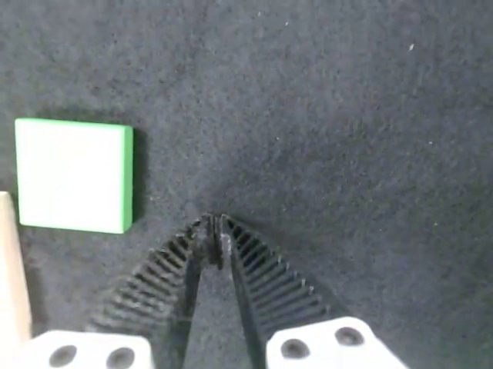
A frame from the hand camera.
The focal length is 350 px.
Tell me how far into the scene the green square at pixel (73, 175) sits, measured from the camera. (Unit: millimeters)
114 millimeters
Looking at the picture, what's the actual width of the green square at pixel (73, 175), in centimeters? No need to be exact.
4 centimeters
